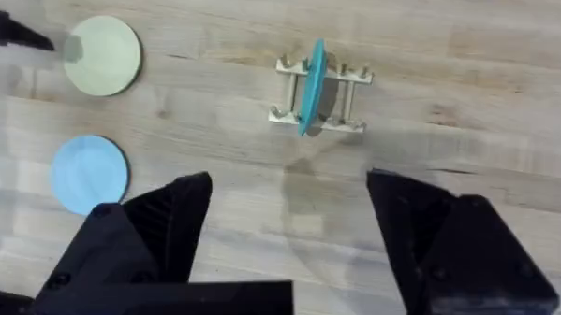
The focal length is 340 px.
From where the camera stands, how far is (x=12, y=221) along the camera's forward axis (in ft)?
1.686

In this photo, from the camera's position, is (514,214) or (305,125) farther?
(514,214)

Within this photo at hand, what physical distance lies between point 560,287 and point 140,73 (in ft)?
2.069

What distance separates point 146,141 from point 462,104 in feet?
1.423

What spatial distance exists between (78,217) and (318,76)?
404mm

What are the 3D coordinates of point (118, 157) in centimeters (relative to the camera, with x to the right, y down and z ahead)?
(-22.8, 0.0, 48.8)

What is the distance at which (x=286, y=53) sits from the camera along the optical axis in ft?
1.540

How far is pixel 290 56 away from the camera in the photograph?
1.538ft

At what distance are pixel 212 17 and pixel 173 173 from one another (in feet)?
0.744

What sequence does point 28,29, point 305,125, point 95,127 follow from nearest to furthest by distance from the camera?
point 305,125 < point 28,29 < point 95,127

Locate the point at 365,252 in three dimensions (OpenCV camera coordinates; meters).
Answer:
(0.114, 0.128, 0.458)

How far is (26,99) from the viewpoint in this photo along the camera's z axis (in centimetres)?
51.1

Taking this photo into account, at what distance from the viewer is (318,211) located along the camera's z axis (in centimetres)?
46.5

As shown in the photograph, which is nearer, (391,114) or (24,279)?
(391,114)

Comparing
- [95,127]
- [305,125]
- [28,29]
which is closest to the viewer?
[305,125]

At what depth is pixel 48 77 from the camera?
50.7 centimetres

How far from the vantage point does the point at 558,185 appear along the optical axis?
1.416 feet

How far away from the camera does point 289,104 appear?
46.0 centimetres

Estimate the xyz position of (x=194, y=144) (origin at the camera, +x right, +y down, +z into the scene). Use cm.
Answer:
(-12.1, -1.9, 48.3)

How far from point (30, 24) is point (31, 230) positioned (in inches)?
11.99

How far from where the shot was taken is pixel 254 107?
47.4 cm

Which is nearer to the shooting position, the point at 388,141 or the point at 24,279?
the point at 388,141

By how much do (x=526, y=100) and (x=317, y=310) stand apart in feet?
1.282
